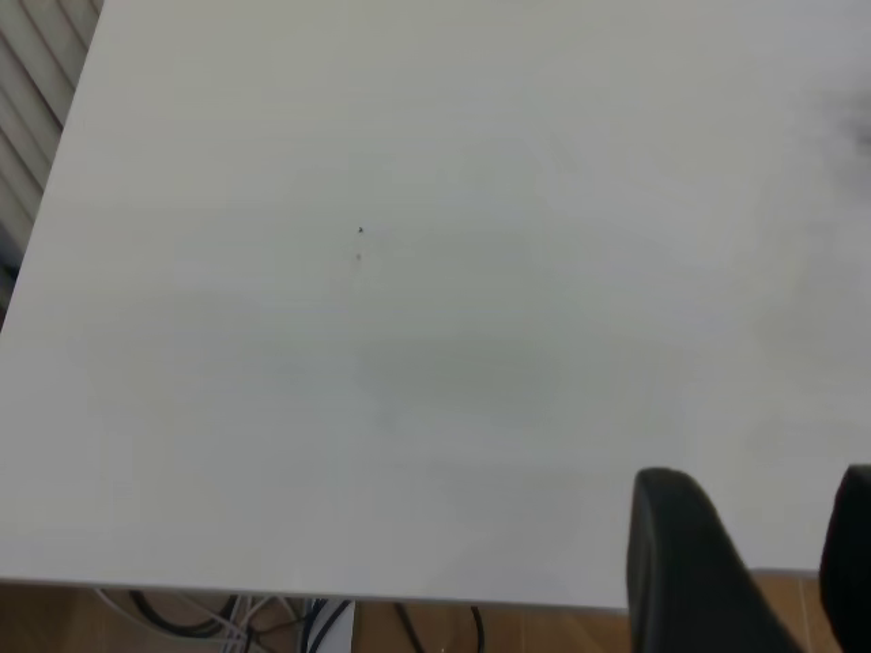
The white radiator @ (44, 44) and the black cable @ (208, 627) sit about 42.0 inches from each other.
